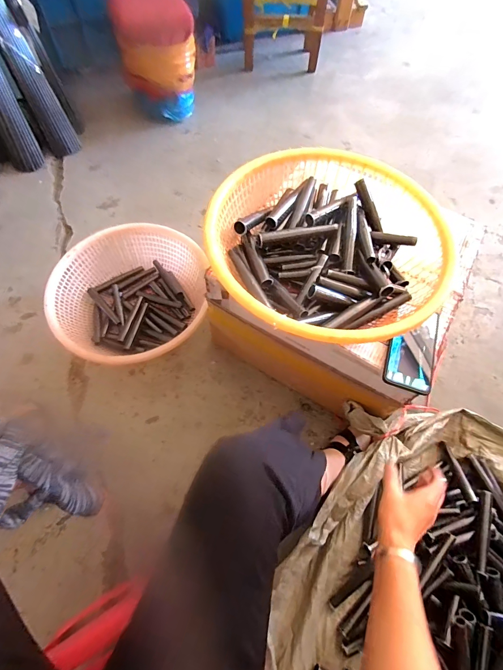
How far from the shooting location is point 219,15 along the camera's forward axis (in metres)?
1.323

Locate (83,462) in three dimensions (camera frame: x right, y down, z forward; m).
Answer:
(-0.377, 0.286, 0.746)

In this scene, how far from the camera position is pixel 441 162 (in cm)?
126.1

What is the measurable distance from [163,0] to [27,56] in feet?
1.537

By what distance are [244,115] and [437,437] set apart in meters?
1.378

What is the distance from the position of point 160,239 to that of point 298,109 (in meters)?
0.929

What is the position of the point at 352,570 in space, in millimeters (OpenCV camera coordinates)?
(204, 478, 673)

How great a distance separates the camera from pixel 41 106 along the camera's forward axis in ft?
3.684

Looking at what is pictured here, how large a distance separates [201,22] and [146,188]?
73.9 centimetres

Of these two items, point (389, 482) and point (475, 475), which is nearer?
point (389, 482)

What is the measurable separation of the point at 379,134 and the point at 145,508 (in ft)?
4.945

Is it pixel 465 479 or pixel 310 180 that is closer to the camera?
pixel 310 180

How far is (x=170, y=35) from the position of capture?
3.698 feet

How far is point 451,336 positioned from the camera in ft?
3.034

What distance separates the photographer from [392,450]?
70.4 centimetres

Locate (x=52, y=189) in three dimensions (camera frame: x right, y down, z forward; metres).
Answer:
(-0.669, -0.488, 1.116)

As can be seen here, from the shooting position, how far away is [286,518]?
1.152ft

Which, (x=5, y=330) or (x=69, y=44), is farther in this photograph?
(x=69, y=44)

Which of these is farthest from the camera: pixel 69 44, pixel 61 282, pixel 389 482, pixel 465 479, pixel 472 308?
pixel 69 44

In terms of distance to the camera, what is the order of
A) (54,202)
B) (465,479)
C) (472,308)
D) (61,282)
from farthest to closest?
(54,202) > (472,308) > (61,282) > (465,479)

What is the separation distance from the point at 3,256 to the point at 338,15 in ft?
5.982

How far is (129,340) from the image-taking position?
2.798ft

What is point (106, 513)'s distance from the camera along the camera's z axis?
73.3 centimetres
